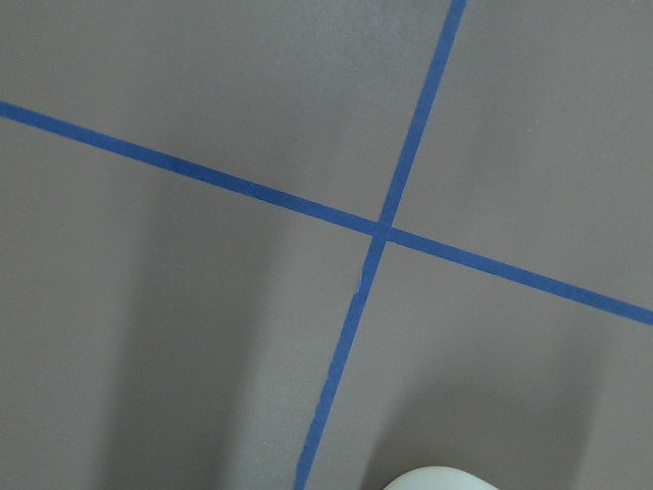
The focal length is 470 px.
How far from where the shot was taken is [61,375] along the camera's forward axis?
328mm

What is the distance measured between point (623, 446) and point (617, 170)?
198 millimetres

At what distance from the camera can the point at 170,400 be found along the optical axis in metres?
0.330

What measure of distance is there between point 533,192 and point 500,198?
0.076 feet

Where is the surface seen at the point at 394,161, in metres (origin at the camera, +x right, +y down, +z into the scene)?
(0.046, -0.056, 0.324)

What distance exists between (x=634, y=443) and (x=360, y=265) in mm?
237

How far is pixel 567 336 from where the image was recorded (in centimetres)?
33.3

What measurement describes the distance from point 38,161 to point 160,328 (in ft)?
0.459

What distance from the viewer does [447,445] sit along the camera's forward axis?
1.102 ft

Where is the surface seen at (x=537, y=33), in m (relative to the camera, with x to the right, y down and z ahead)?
(0.142, -0.143, 0.320)

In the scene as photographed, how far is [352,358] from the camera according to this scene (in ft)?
1.087

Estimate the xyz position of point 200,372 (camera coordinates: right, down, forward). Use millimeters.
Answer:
(-89, 90, 330)

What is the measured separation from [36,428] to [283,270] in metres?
0.206

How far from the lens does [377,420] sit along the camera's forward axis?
0.334 meters

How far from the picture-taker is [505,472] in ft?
1.108

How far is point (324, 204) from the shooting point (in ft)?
1.064

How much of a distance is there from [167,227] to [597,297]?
0.303 metres

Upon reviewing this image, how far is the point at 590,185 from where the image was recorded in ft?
1.073
